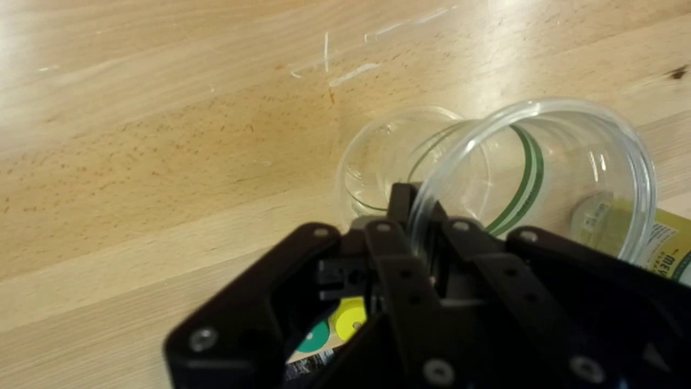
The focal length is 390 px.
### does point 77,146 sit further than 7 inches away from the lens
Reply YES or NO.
YES

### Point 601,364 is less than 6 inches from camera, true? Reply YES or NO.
YES

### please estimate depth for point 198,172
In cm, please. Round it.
31 centimetres

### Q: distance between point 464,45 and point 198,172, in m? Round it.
0.23 metres

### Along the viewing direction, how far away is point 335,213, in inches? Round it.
14 inches

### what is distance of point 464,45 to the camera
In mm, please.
315 millimetres

